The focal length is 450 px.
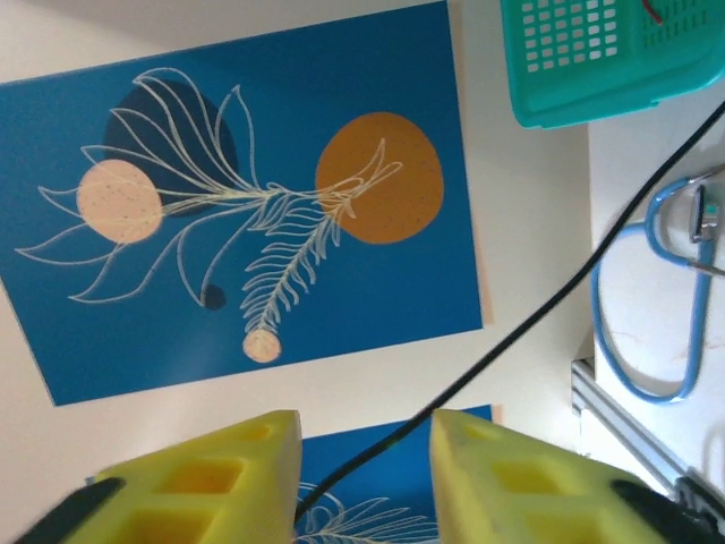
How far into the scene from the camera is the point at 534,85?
415 mm

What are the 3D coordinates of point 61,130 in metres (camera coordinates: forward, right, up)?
(0.526, -0.356, 0.168)

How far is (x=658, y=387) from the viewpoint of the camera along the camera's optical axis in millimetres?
454

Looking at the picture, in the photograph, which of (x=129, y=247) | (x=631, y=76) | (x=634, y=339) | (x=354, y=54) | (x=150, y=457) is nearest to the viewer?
(x=150, y=457)

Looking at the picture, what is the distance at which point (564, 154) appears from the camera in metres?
0.558

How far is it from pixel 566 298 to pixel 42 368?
2.398ft

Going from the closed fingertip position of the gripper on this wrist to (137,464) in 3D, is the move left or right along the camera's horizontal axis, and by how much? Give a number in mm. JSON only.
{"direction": "left", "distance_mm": 36}

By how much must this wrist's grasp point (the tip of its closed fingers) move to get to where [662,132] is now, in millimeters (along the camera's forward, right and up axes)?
(290, 261, 155)

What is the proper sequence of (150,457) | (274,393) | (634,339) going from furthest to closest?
(274,393)
(634,339)
(150,457)

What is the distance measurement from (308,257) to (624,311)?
1.236 ft

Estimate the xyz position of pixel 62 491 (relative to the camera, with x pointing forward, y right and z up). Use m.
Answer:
(0.663, -0.447, -0.330)

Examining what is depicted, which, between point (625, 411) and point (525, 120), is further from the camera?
point (625, 411)

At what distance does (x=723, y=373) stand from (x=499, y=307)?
0.272 m

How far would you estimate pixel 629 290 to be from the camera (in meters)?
0.474

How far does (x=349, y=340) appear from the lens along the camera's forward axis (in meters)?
0.615

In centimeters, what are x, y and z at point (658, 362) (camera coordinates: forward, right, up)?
(44.6, 30.2, -9.1)

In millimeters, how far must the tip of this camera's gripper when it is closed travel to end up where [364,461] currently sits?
628

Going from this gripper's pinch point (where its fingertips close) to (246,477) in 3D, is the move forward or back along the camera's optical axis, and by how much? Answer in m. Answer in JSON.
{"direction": "back", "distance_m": 0.027}

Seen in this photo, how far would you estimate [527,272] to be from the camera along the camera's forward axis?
1.965ft

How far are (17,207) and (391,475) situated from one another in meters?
0.629

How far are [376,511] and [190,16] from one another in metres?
0.730

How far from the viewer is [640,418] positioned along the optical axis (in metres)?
0.498

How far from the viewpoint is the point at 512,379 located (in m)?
0.645

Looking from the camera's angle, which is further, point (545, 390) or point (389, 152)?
point (545, 390)

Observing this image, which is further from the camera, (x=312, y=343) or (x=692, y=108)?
(x=312, y=343)

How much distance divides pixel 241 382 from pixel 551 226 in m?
0.472

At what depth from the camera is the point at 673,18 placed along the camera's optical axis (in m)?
0.347
